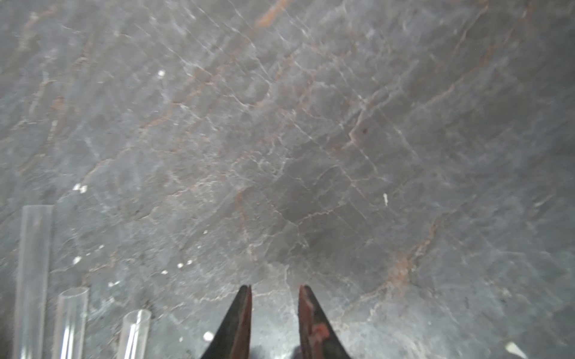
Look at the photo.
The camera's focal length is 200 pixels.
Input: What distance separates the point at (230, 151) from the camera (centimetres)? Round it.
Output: Its depth is about 13 cm.
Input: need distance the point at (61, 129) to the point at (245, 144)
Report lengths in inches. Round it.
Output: I get 6 in.
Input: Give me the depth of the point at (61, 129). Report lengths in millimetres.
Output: 167 mm.
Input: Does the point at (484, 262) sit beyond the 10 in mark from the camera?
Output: No
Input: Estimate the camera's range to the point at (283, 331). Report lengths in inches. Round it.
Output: It's roughly 5 in from the lens.
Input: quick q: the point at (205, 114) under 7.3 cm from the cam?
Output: No
